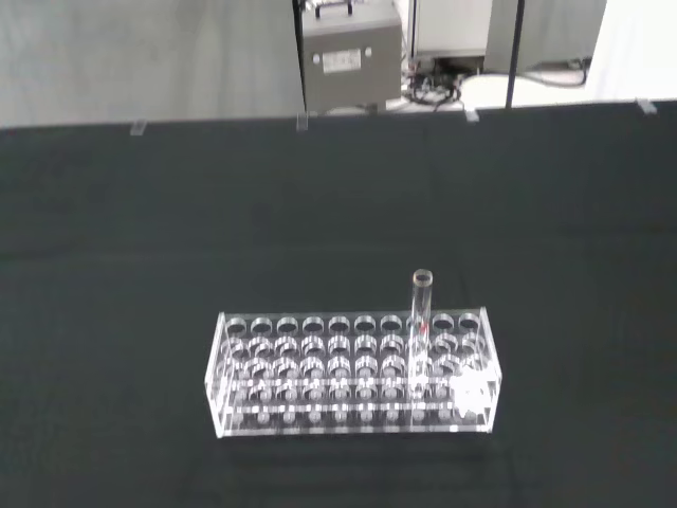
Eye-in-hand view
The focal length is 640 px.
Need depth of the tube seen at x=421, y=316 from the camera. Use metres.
0.542 m from the camera.
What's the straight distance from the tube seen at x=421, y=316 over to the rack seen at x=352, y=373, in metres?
0.081 m
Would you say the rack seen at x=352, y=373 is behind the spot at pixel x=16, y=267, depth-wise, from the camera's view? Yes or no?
no
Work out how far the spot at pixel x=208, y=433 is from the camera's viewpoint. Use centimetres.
The depth is 59.1 cm.
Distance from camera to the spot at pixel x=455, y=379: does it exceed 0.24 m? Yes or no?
yes
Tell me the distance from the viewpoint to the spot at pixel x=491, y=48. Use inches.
101.7 in from the camera.
